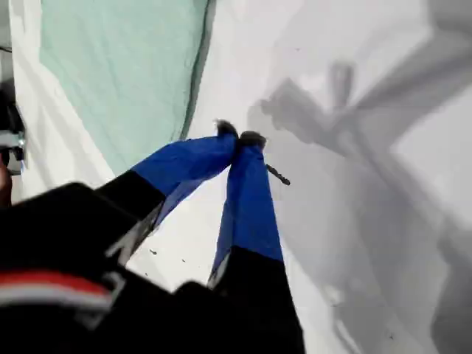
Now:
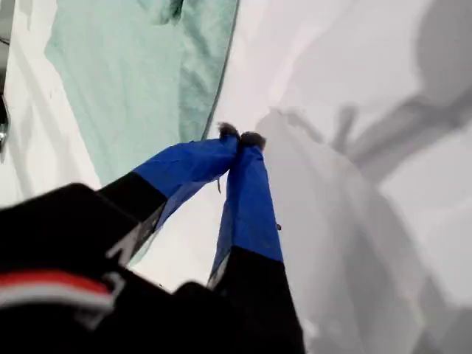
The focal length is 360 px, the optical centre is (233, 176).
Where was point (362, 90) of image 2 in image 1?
out of view
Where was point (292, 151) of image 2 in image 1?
[280, 92]
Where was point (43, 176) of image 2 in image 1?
[63, 175]
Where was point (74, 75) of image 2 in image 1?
[67, 65]
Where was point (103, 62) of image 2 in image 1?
[88, 43]
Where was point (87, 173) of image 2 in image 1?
[99, 163]
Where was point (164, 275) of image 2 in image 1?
[182, 250]
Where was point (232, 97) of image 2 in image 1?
[212, 48]
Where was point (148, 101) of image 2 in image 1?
[134, 72]
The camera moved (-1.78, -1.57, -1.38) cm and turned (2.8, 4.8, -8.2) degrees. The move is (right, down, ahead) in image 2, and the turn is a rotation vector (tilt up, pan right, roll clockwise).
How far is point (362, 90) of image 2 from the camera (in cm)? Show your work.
In image 1: out of view, so can't triangulate
Estimated depth ≈ 15.2 cm
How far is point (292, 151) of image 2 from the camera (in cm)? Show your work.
In image 1: (280, 92)
Lens distortion: small
Corrected for the turn = (280, 92) rotated by (-2.8, -4.8, 8.2) degrees = (259, 116)
Shift in y = 116 - 151 = -35 px
Pixels from centre = 116 - 176 = -60 px
Depth = (focal length * move down - pixels from centre * move ahead) / shift = (360 * (-1.57) - (-60) * (-1.38)) / (-35) = (-565.2 - 82.8) / (-35) = -648 / (-35) = 18.5 cm
